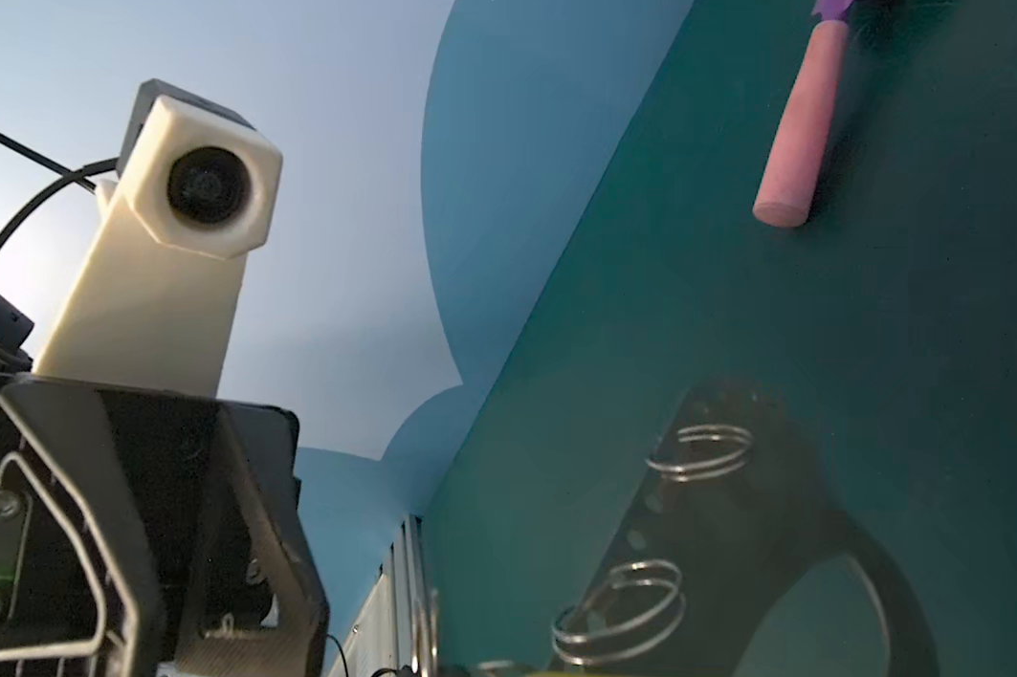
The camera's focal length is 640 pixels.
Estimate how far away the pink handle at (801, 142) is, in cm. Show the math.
Real size ≈ 10.5 cm
Opposite edges: (776, 225), (838, 21)
Size in pixels = √((838 − 776)² + (225 − 21)²) = 213 px
Depth = focal length × real size / size in pixels = 640 × 10.5 / 213 = 31.5 cm
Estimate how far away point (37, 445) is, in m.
0.13
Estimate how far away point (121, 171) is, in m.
0.17
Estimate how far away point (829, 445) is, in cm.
26.3
